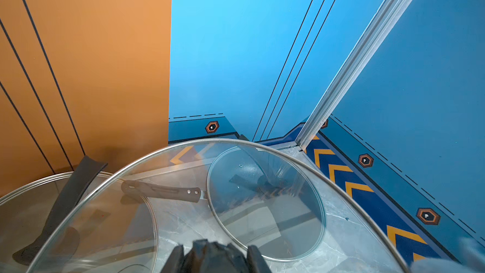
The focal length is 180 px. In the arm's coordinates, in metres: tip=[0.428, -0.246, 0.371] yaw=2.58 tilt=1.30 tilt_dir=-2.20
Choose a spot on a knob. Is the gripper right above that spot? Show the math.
Knob: at (216, 263)
Spot straight below the gripper: (216, 255)
Error right in the picture ≈ -0.004 m
Error up in the picture ≈ -0.010 m
Picture right, in the arm's axes = (cos(yaw), sin(yaw)) = (cos(2.58), sin(2.58)) = (-0.846, 0.533)
Picture up, in the arm's axes = (-sin(yaw), cos(yaw)) = (-0.533, -0.846)
Move = error right × picture right + error up × picture up = -0.004 × (-0.846, 0.533) + (-0.010) × (-0.533, -0.846) = (0.009, 0.006) m
Target = tip + move = (0.428, -0.246) + (0.009, 0.006) = (0.437, -0.240) m
Distance to move = √(0.009² + 0.006²) = 0.011 m
Lined up (within 0.02 m)? 0.011 < 0.02, so yes
